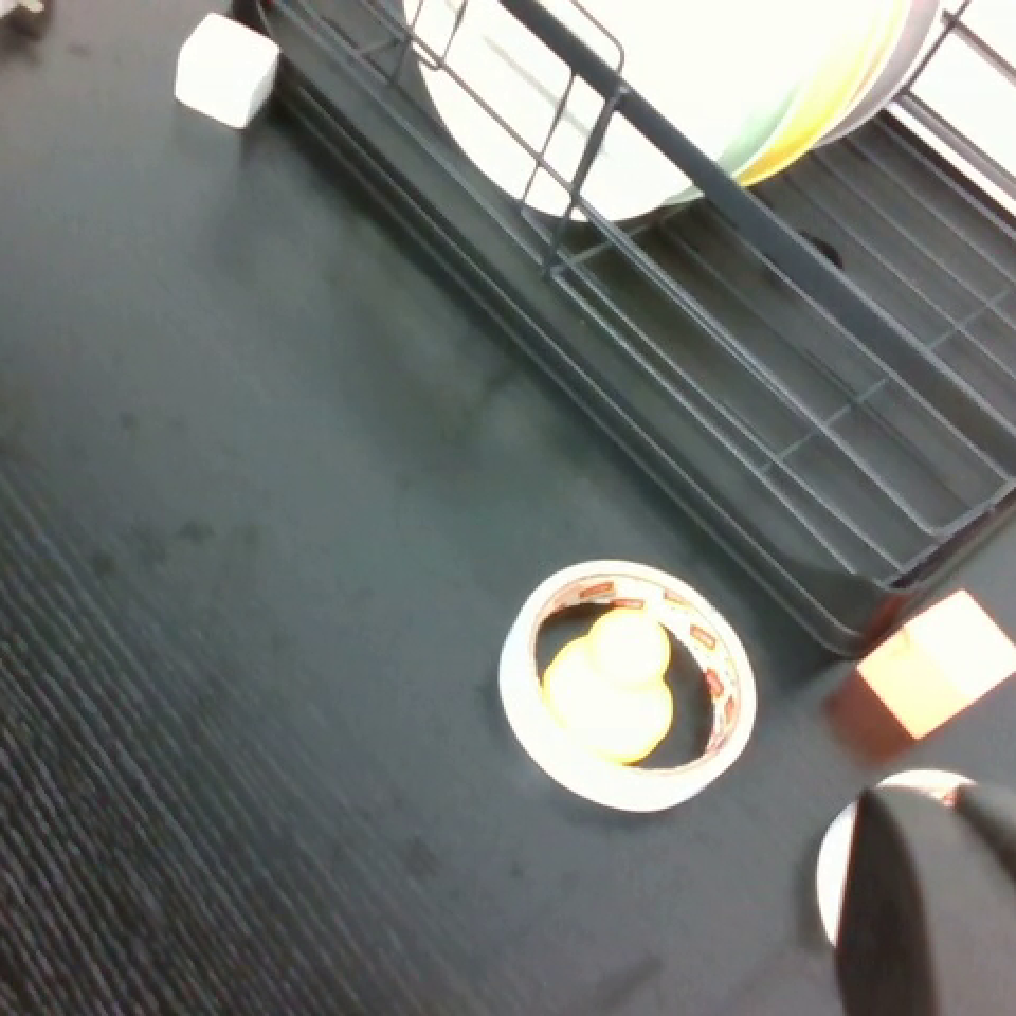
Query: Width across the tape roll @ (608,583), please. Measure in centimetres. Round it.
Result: 9 centimetres
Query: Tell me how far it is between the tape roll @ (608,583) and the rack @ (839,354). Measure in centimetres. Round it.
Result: 20 centimetres
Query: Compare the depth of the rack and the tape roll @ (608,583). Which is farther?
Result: the rack
